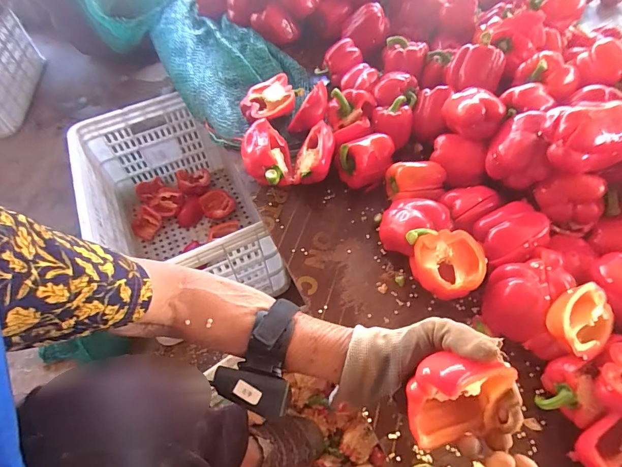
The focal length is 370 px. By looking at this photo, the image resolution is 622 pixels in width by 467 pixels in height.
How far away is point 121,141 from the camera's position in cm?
96.2

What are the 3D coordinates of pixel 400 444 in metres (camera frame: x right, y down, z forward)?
(0.103, 0.243, 0.429)

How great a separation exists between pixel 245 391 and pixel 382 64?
679mm

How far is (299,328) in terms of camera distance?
344mm

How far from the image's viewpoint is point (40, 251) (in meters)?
0.230

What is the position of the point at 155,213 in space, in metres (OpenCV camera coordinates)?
(-0.442, -0.057, 1.054)

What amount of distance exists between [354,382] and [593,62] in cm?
64.3

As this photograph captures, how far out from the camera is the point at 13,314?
216 mm

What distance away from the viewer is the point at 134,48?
1.329m

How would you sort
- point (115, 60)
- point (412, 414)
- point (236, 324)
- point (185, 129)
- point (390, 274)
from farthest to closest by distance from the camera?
point (115, 60) > point (185, 129) > point (390, 274) > point (236, 324) > point (412, 414)

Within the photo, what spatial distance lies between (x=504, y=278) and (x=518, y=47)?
0.479 meters

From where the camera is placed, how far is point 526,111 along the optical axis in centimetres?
56.2

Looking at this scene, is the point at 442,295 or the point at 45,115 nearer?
the point at 442,295

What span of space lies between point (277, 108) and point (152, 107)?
1.421ft

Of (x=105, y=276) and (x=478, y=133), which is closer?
(x=105, y=276)

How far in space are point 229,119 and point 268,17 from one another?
1.014 ft

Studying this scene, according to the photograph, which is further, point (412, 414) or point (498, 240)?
point (498, 240)

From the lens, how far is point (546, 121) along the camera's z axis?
50.1cm

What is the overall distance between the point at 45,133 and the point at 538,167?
1.531m

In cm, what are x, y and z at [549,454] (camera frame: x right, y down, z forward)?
(26.8, 24.8, 41.8)

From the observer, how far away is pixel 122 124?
93.5cm

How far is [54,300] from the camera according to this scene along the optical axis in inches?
9.10

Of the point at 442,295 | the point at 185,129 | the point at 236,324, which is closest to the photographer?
the point at 236,324
